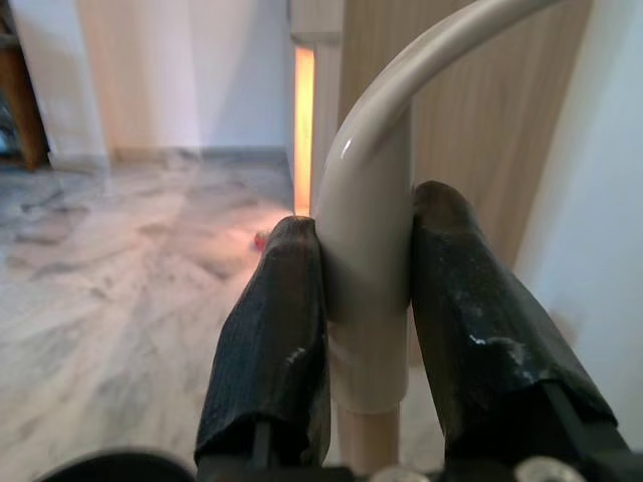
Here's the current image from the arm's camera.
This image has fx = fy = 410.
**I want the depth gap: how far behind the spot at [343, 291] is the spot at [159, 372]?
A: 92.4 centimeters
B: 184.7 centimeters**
A

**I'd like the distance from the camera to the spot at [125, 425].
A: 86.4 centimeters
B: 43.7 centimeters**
A

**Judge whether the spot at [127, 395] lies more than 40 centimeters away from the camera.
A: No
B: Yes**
B

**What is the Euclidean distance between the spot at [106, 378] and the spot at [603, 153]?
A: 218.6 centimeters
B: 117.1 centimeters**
B

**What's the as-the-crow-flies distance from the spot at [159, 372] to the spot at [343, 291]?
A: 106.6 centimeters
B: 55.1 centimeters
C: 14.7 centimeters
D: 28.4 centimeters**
A

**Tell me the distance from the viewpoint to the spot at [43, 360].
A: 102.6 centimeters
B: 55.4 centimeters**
A

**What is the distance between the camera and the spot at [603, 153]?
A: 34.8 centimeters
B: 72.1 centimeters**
B

